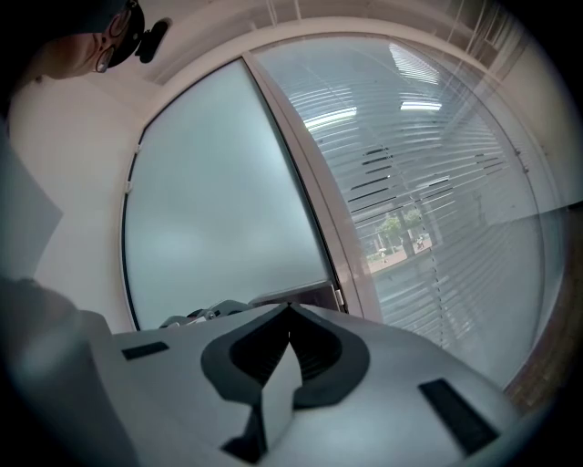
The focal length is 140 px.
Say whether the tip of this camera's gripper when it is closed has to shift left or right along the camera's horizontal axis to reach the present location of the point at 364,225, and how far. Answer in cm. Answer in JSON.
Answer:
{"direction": "right", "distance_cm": 14.1}

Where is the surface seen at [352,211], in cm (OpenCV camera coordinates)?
(11.5, -4.4, 23.6)

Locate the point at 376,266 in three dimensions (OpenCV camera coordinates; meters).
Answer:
(0.154, 0.056, 0.217)

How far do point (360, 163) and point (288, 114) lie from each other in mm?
229

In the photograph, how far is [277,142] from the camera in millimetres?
302

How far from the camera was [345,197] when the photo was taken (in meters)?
0.241

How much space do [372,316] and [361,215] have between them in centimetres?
18.3

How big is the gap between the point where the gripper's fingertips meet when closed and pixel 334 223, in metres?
0.174

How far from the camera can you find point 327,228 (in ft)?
0.787

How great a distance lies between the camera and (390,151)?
22.9 cm

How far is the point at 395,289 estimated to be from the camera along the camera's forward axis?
0.202m

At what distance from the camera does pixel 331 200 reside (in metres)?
0.243

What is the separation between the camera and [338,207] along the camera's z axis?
9.38 inches

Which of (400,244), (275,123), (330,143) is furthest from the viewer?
(275,123)

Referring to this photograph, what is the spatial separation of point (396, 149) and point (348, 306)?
1.116ft

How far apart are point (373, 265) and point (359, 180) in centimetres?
16.3

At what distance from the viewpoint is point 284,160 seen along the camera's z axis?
0.292m

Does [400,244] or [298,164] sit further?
[298,164]

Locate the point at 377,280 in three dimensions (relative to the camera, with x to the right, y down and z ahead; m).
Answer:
(0.155, 0.080, 0.213)

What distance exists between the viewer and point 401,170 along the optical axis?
0.221 meters

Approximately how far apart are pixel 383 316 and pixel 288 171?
0.350 metres

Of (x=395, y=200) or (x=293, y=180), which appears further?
(x=293, y=180)

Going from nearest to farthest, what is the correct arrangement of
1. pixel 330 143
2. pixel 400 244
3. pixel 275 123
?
pixel 400 244
pixel 330 143
pixel 275 123

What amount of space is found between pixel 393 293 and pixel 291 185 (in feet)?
0.957

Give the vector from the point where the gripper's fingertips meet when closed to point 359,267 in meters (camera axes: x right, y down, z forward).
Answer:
(0.125, 0.003, 0.111)
